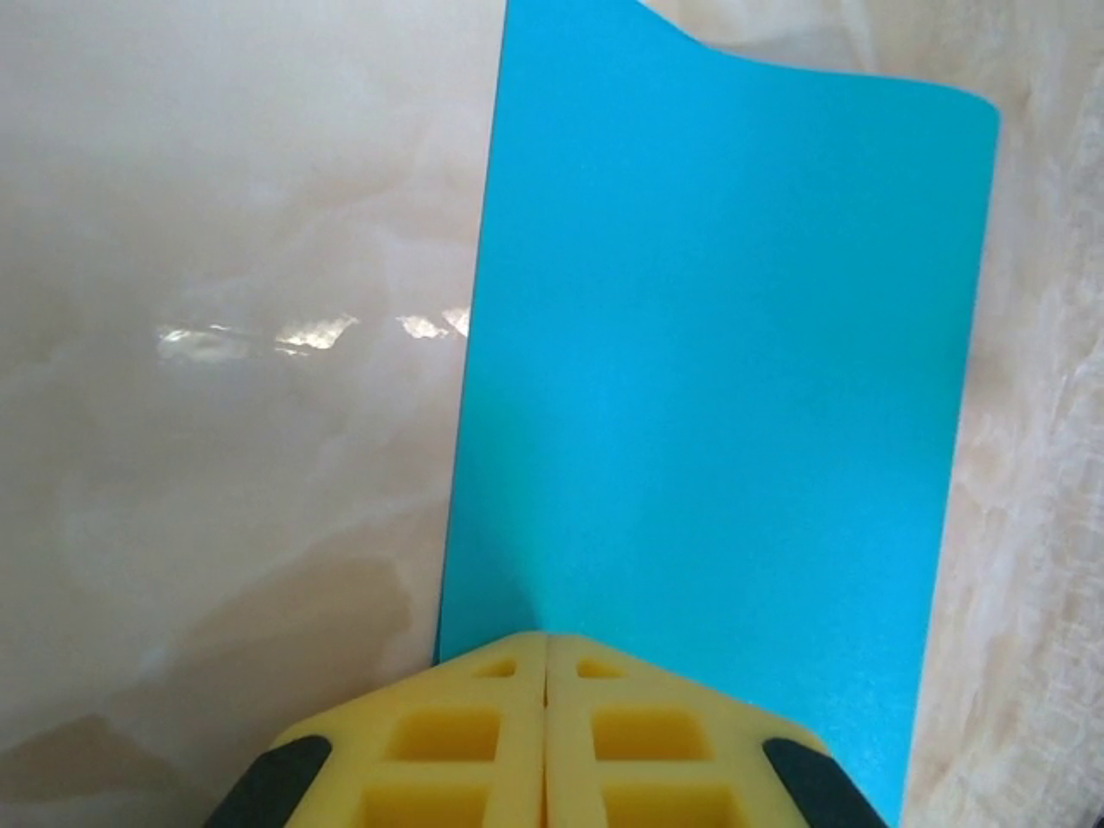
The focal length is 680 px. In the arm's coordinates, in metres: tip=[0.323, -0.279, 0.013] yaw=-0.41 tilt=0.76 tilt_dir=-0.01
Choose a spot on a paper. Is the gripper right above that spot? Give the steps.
Paper: at (725, 363)
Where the gripper would land: (546, 667)
Error right in the picture ~ 0.035 m
Error up in the picture ~ 0.040 m
Picture right, in the arm's axes = (cos(yaw), sin(yaw)) = (cos(-0.41), sin(-0.41)) = (0.917, -0.399)
Picture up, in the arm's axes = (-sin(yaw), cos(yaw)) = (0.399, 0.917)
Move = error right * picture right + error up * picture up = 0.035 * (0.917, -0.399) + 0.040 * (0.399, 0.917) = (0.048, 0.023) m
New position = tip + move = (0.323, -0.279) + (0.048, 0.023) = (0.371, -0.256) m
Distance to move = sqrt(0.048**2 + 0.023**2) = 0.053 m
Lined up (within 0.02 m)? 0.053 >= 0.02, so no
